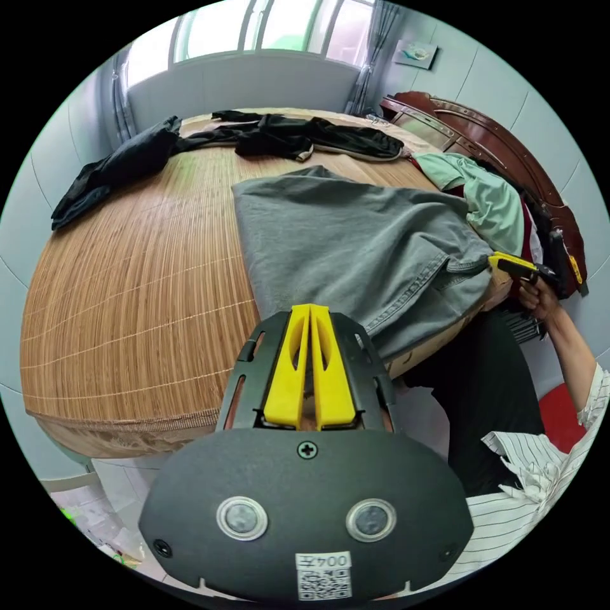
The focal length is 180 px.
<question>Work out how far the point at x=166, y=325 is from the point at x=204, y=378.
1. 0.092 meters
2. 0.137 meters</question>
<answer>1. 0.092 meters</answer>
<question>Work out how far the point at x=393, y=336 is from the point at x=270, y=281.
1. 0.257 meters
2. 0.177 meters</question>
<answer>2. 0.177 meters</answer>
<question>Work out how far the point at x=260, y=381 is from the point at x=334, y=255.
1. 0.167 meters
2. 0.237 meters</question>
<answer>2. 0.237 meters</answer>
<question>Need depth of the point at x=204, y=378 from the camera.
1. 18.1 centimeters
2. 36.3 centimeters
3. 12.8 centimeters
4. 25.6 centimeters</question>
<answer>1. 18.1 centimeters</answer>
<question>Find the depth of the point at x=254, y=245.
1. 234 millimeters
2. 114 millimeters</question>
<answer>1. 234 millimeters</answer>
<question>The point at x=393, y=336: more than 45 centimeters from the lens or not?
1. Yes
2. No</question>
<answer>2. No</answer>
